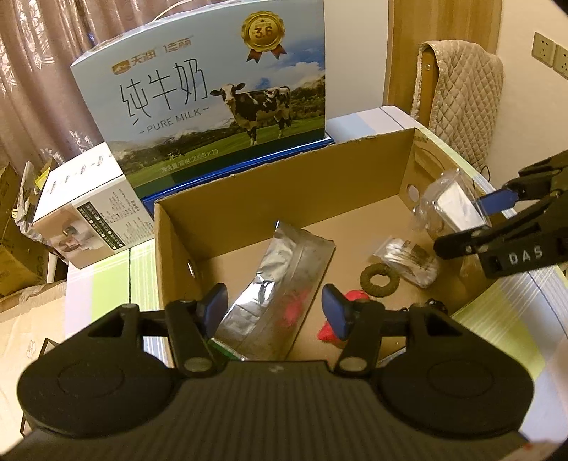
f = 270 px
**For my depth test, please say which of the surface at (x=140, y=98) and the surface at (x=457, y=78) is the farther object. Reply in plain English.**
Looks like the surface at (x=457, y=78).

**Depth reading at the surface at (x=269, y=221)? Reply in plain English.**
It's about 0.329 m away.

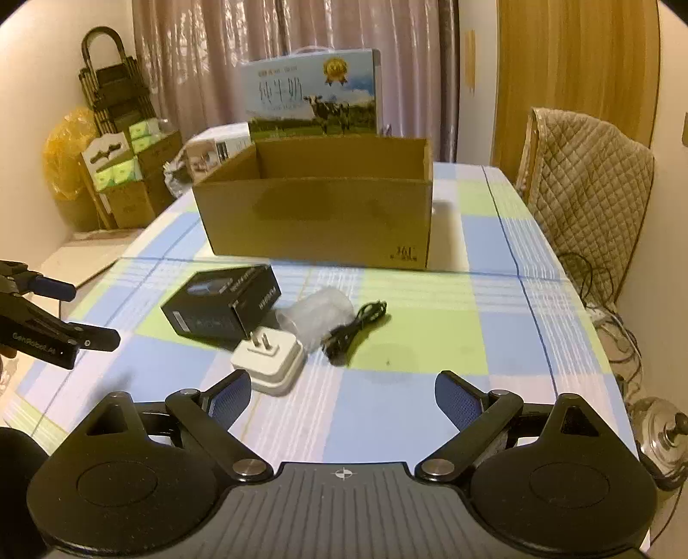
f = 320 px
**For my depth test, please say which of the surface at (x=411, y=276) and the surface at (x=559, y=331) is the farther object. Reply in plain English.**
Looks like the surface at (x=411, y=276).

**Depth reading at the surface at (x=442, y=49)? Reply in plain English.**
It's about 1.051 m away.

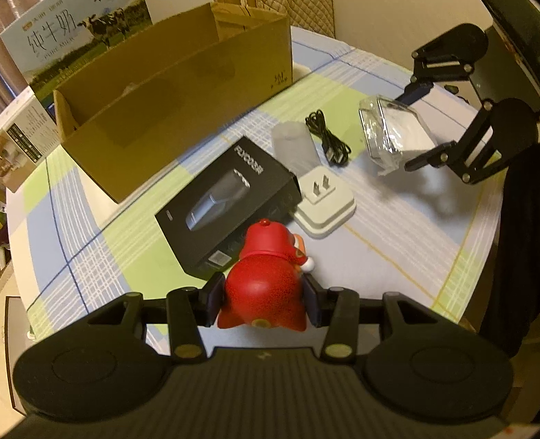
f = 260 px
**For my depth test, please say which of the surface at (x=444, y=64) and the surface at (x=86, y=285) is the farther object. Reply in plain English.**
Looks like the surface at (x=86, y=285).

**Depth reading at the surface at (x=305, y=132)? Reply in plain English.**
It's about 0.302 m away.

